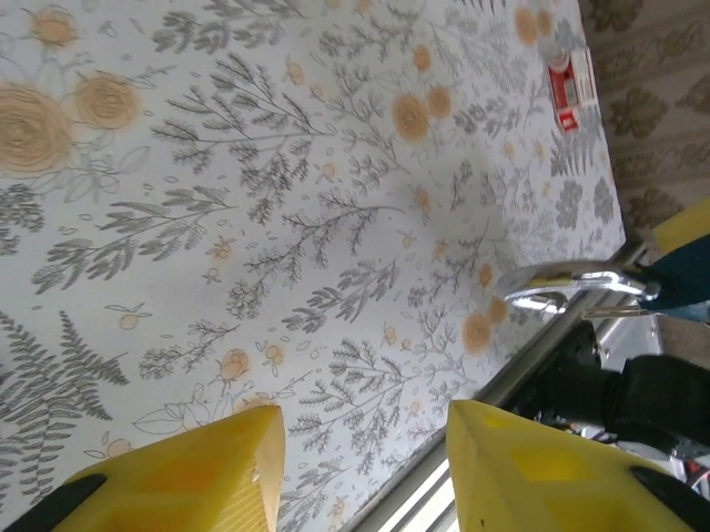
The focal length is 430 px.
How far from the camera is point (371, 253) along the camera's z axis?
12.96 inches

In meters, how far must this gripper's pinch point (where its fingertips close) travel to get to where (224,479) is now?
0.037

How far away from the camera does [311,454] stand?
29.6 centimetres

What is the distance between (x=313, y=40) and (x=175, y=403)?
253 millimetres

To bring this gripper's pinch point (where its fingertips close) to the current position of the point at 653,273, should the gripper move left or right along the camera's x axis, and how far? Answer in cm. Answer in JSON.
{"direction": "right", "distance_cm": 7.0}

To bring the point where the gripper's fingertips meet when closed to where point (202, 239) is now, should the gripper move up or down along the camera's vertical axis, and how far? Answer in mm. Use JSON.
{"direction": "up", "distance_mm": 50}

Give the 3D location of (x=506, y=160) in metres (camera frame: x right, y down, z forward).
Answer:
(0.149, -0.108, 0.435)

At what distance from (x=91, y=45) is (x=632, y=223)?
27.13 inches

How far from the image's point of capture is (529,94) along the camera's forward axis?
0.461 m

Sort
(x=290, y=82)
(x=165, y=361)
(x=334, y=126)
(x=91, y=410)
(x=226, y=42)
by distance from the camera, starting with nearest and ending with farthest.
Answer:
(x=91, y=410) → (x=165, y=361) → (x=226, y=42) → (x=290, y=82) → (x=334, y=126)

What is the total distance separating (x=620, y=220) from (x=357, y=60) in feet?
1.521

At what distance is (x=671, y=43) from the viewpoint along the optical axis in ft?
1.716

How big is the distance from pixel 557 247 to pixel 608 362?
202mm

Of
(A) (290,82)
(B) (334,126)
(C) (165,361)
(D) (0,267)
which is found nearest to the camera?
(D) (0,267)

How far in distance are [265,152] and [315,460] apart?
211 millimetres

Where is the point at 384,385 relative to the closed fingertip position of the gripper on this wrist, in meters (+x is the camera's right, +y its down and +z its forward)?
(0.018, 0.058, 0.242)

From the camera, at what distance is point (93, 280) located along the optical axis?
0.721 feet

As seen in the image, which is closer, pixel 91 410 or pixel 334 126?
pixel 91 410

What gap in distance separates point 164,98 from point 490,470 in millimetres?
252

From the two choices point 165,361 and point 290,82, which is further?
point 290,82

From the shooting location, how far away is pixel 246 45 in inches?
10.63

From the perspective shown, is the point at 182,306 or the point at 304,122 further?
the point at 304,122

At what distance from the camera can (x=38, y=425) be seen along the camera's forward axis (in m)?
0.205

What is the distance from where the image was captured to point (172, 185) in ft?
0.798

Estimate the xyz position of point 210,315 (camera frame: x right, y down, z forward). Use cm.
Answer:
(-8.8, 2.9, 25.5)

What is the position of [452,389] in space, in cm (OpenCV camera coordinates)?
(8.3, 10.9, 38.4)

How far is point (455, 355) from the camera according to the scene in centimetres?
38.6
